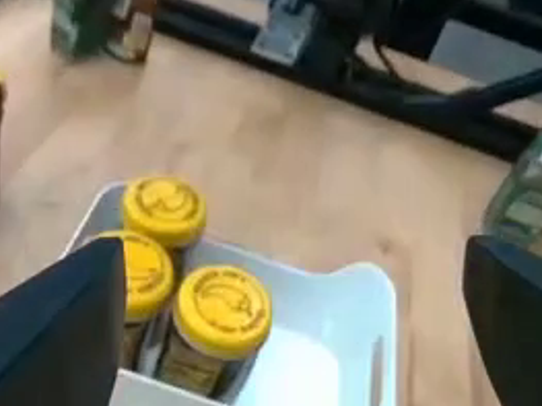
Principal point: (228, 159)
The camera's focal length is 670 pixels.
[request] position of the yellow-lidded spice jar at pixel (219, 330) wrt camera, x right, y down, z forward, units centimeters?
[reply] [-0.4, 8.1, 31.7]
